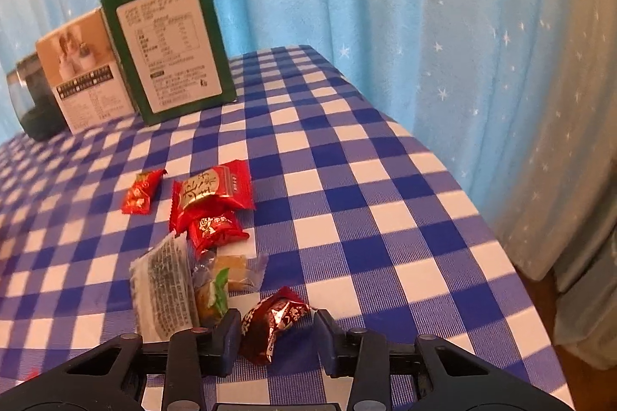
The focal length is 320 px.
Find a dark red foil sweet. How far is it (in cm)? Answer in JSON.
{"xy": [274, 322], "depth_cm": 16.1}
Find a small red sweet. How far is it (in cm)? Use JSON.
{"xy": [215, 229], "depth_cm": 20.7}
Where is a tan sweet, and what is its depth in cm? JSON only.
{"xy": [230, 275], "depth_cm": 18.9}
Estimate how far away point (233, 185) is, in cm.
22.5
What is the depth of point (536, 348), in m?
0.13
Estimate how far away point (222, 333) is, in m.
0.10
